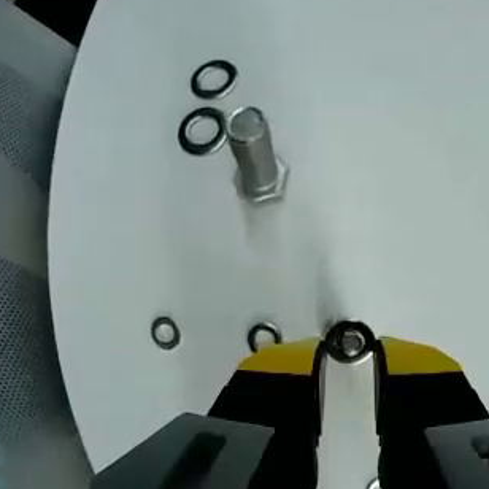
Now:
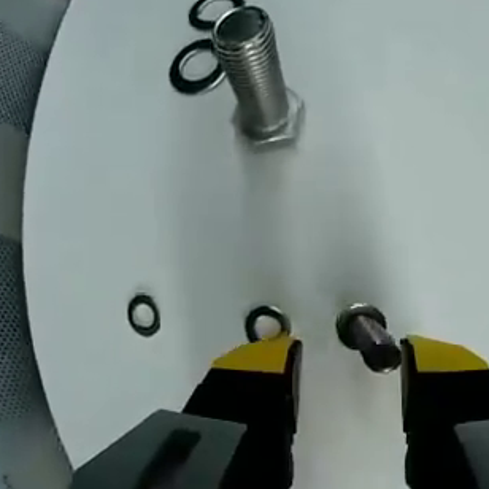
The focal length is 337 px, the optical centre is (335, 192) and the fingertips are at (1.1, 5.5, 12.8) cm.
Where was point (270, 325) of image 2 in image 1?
[267, 338]
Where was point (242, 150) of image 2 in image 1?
[240, 204]
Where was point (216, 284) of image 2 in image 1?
[221, 308]
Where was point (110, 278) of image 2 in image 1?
[132, 302]
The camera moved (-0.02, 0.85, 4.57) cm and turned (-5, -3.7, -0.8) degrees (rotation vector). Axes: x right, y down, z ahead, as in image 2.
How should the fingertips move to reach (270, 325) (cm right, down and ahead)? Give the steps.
Same point in image 1: (267, 338)
Lens distortion: too large to triangulate
Estimated depth ≈ 13.1 cm
Right of the camera ≈ -2.7 cm
Down from the camera ≈ 5.5 cm
Offset = (right, down, depth) - fingertips = (-2.7, 5.5, 13.1) - (1.1, 5.5, 12.8) = (-3.8, 0.0, 0.3) cm
Between the fingers? maybe
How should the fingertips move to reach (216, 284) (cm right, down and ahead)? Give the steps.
Same point in image 1: (221, 308)
Lens distortion: too large to triangulate
Estimated depth ≈ 13.5 cm
Right of the camera ≈ -5.1 cm
Down from the camera ≈ 4.0 cm
Offset = (right, down, depth) - fingertips = (-5.1, 4.0, 13.5) - (1.1, 5.5, 12.8) = (-6.2, -1.5, 0.7) cm
Between the fingers? no
